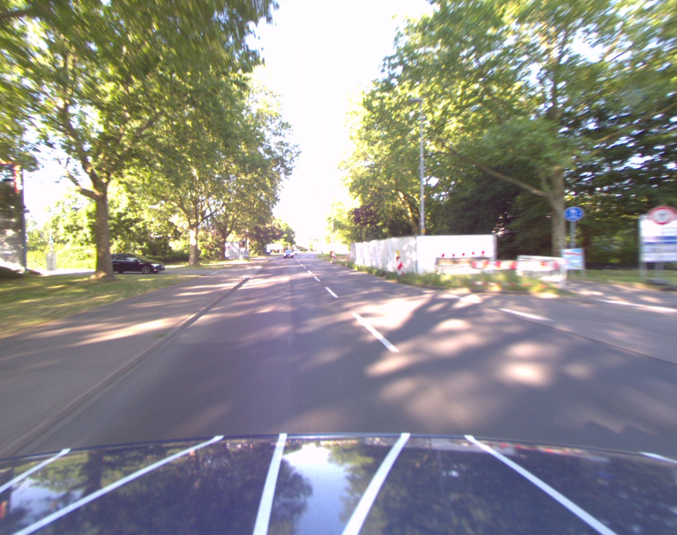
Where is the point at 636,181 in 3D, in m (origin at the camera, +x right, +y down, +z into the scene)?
(14.73, -4.38, 20.68)

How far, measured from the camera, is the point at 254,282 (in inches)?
736

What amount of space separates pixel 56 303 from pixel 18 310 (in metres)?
1.18

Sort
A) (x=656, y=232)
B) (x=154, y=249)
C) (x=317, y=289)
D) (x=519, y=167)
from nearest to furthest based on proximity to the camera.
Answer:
(x=317, y=289) → (x=656, y=232) → (x=519, y=167) → (x=154, y=249)

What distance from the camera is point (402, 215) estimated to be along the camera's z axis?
49.6m

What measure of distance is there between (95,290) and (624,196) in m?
25.4

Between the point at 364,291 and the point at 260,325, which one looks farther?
the point at 364,291

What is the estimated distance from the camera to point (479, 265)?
1353 cm

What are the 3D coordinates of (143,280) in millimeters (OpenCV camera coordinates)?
(-10609, 729, 18226)

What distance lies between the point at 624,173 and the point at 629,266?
5.62 meters

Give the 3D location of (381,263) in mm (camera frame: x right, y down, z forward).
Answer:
(2311, -254, 21877)

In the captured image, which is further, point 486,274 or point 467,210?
point 467,210

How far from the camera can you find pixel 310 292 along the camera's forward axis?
13.3 m

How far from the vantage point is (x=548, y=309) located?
32.9ft

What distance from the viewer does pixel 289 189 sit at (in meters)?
40.8

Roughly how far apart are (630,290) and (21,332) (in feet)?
56.1

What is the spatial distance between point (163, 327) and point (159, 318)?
3.60 feet

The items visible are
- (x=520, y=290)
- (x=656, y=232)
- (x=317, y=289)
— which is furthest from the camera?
(x=656, y=232)

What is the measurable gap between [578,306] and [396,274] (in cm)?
863

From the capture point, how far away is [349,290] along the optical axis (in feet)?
45.4

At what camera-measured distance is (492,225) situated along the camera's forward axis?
27927 millimetres

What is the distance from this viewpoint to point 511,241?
2809 cm

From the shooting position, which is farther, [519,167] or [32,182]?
[519,167]
